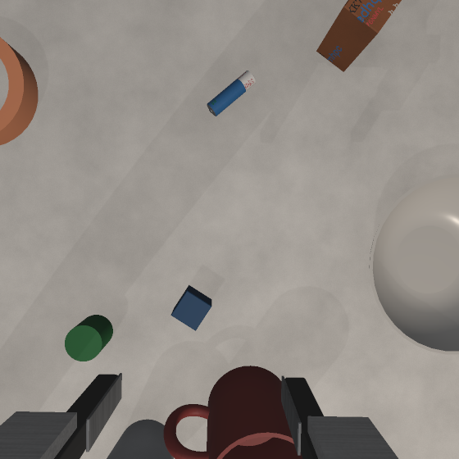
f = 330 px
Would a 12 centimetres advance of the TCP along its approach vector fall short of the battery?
yes

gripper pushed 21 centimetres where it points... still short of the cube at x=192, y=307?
no

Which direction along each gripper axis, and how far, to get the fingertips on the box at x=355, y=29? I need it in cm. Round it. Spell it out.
right twelve centimetres / up twenty-three centimetres / forward thirteen centimetres

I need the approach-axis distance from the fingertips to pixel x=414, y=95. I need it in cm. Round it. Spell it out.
nineteen centimetres

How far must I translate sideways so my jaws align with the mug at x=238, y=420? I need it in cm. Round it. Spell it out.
right two centimetres

